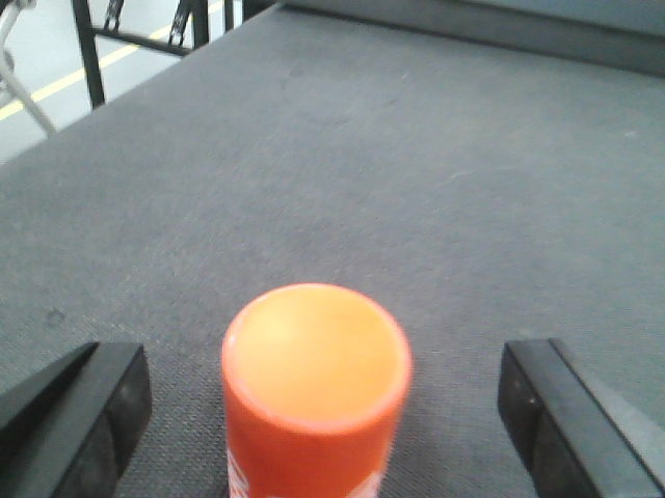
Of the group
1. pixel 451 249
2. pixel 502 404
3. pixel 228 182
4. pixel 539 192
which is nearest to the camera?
pixel 502 404

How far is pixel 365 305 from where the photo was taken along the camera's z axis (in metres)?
0.119

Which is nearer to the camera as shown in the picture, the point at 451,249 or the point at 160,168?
the point at 451,249

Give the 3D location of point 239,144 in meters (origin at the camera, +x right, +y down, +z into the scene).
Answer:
(-0.052, -0.052, 0.326)

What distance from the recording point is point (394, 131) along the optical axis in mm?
363

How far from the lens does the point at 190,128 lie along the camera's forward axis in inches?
13.22

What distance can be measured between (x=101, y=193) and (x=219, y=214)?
0.209 feet

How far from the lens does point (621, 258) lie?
0.920ft

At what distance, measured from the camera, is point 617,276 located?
0.269 meters

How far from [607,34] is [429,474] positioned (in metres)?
0.504

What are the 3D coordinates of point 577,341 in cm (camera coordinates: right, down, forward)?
(11.3, 5.1, 23.0)

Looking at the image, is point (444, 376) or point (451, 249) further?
point (451, 249)

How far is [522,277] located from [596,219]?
0.084 meters

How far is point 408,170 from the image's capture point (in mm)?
325

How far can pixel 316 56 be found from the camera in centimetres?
45.7

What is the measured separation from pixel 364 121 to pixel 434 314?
181 millimetres

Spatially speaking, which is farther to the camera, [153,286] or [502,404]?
[153,286]

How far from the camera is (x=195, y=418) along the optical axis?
0.177 meters

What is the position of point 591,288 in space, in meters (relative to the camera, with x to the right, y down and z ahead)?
(0.135, 0.031, 0.258)

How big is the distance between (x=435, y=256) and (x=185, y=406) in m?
0.142

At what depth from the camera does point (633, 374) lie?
22.0 centimetres

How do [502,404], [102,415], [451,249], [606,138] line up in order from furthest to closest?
[606,138] > [451,249] > [502,404] > [102,415]

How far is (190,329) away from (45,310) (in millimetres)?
59
